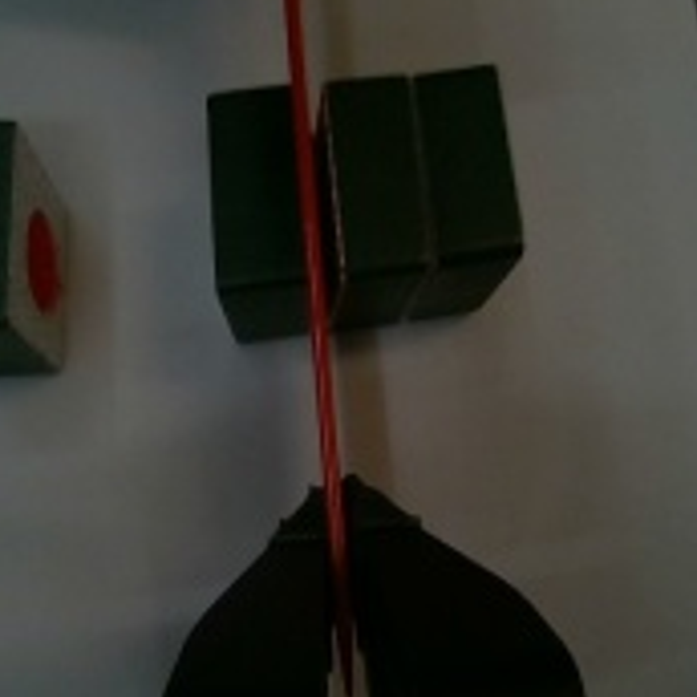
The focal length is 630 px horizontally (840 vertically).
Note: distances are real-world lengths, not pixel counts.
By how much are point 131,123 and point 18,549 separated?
0.092 metres

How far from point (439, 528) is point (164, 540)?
73 mm

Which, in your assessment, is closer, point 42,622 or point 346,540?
point 346,540

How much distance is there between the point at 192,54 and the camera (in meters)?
0.183

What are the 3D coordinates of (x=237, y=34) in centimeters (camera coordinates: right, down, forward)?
(-3.2, -6.8, 18.6)

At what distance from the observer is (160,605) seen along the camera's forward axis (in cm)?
15.5

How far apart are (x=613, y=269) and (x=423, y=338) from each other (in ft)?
0.190

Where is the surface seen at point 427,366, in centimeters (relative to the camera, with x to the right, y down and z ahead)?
(2.2, 0.4, 17.3)

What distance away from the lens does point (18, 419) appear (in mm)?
160

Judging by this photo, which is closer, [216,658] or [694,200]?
[216,658]

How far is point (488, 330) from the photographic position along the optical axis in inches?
6.96

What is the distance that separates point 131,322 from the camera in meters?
0.167

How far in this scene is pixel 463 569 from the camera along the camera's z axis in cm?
9.6

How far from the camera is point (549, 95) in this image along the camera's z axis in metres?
0.192

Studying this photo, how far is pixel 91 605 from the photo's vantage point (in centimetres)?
15.3

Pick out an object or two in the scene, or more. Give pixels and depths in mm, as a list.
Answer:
- sushi roll (366, 200): 141 mm

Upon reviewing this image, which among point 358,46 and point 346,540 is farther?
point 358,46

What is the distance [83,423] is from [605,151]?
0.522 ft
